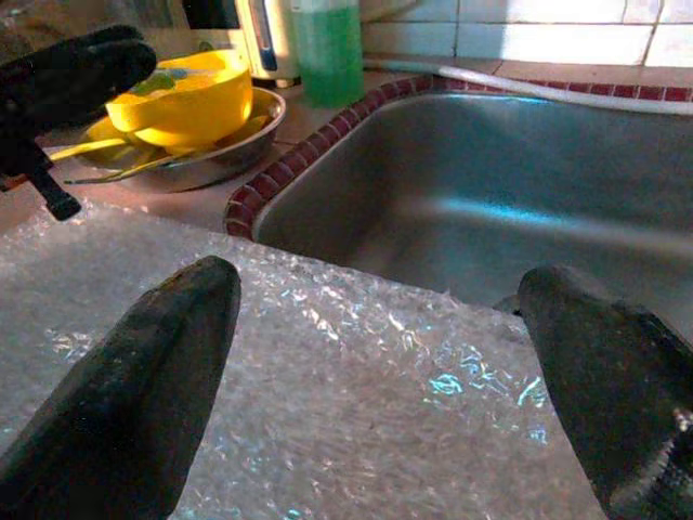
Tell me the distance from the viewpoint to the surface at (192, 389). About 7.5 cm from the camera.
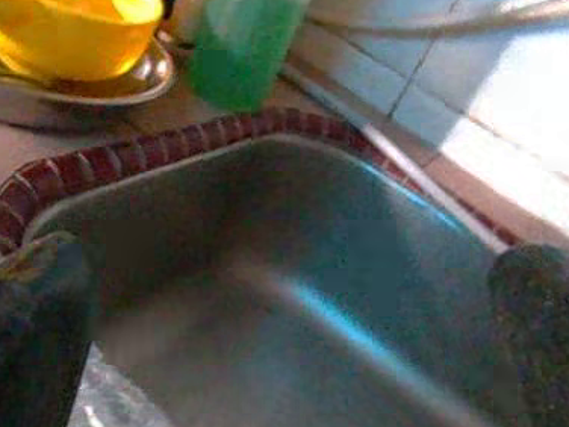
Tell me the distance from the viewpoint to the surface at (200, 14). About 41.1 cm from the camera.
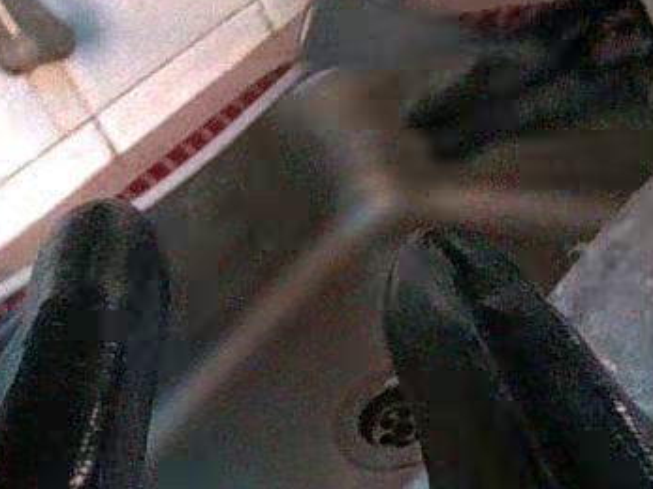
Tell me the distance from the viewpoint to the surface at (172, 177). About 50.8 cm from the camera.
